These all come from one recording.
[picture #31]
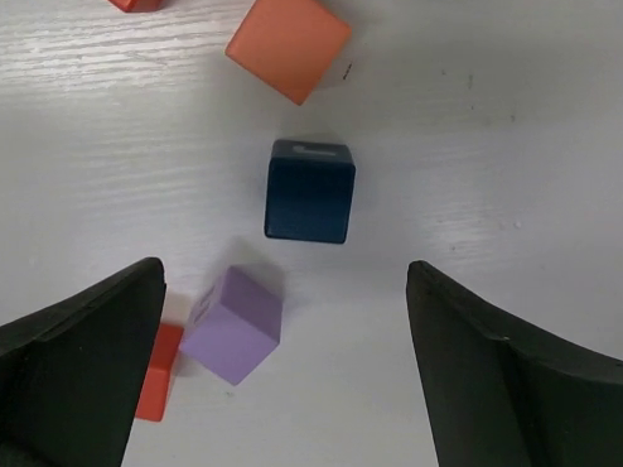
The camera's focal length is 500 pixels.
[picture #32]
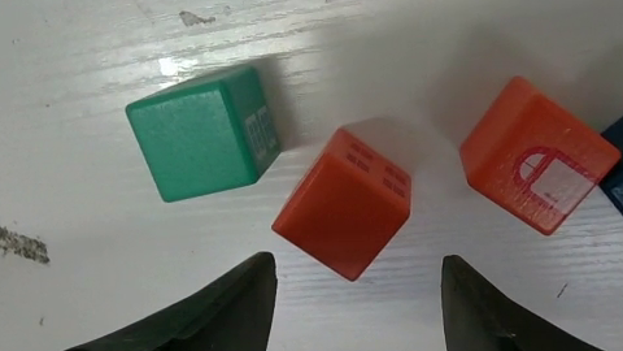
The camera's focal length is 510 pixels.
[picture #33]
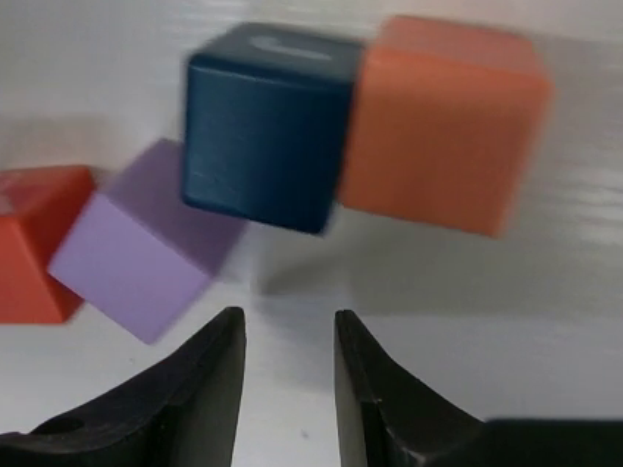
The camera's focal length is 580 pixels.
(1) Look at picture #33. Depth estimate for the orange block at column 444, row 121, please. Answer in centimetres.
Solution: 9.3
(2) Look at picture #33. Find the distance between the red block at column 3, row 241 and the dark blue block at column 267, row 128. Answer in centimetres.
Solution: 6.9
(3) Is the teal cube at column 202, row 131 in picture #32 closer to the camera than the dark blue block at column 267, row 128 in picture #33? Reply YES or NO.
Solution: NO
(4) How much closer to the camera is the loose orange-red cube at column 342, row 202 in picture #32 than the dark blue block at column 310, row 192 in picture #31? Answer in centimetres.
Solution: 3.1
